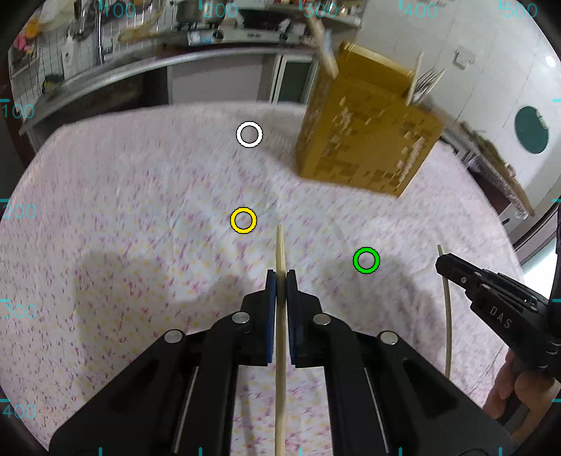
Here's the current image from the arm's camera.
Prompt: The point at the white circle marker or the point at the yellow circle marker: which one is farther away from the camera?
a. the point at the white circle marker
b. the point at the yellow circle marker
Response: a

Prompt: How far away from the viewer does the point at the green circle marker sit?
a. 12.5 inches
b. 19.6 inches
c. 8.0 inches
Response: c

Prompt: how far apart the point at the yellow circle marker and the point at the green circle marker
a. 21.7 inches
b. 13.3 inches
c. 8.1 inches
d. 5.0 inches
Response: d

